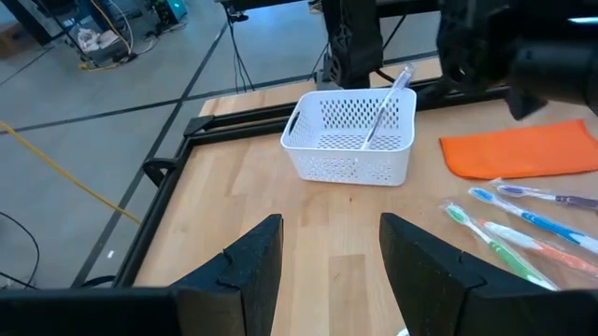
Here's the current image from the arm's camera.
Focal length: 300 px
TCP centering move for the toothbrush at (x=521, y=267) (mm; positive means right and up): [+237, -161]
the toothbrush at (x=521, y=267) depth from viewpoint (mm): 336
